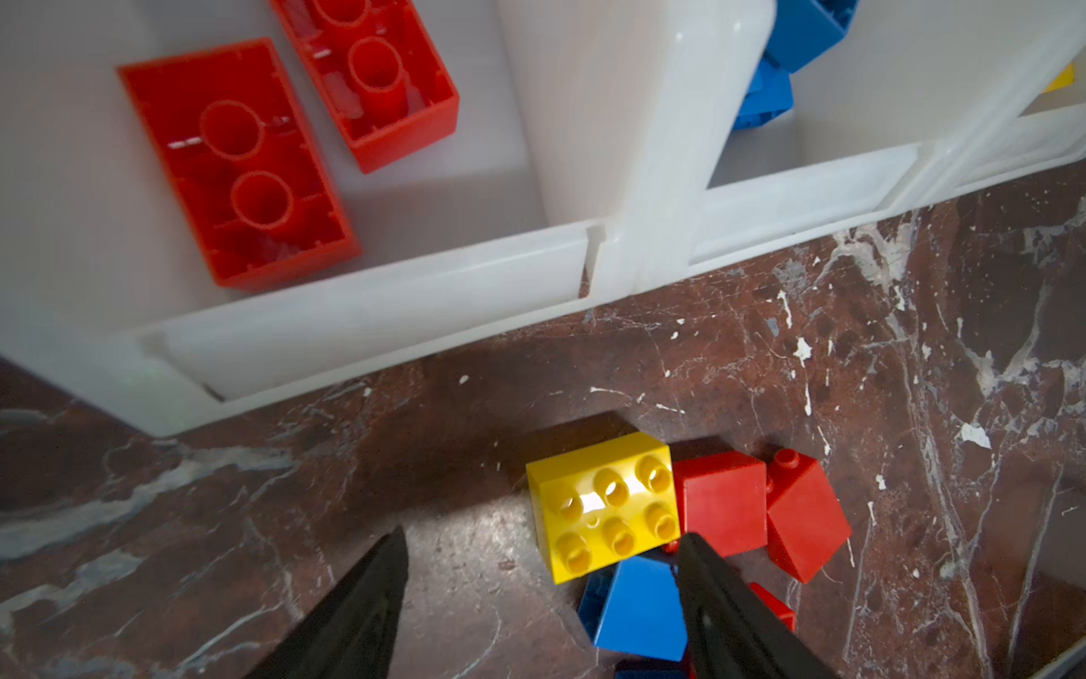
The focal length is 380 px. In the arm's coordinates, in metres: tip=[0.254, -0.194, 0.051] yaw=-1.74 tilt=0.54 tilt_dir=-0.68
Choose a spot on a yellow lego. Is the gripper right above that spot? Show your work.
Yellow lego: pixel (606, 505)
Where the gripper would land: (502, 489)
Offset right in the image ≈ 0.031 m
Offset up in the image ≈ -0.002 m
Image right, in the arm's axes = (cos(yaw), sin(yaw)) = (cos(-1.74), sin(-1.74)) = (-0.168, -0.986)
Image up, in the arm's axes = (-sin(yaw), cos(yaw)) = (0.986, -0.168)
Move = offset right × image right + offset up × image up = 0.031 × (-0.168, -0.986) + (-0.002) × (0.986, -0.168) = (-0.007, -0.030) m
Target = tip + move = (0.254, -0.194) + (-0.007, -0.030) = (0.247, -0.224) m
Length of the move = √((-0.007)² + (-0.030)²) = 0.031 m
Lined up (within 0.02 m)? 0.031 ≥ 0.02, so no
